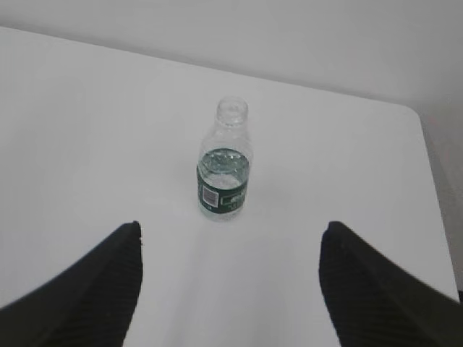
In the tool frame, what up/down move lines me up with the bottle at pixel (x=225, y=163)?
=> down 8.5 centimeters
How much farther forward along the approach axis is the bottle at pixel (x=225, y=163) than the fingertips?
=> about 24.2 centimeters
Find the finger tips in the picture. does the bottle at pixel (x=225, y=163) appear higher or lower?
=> higher
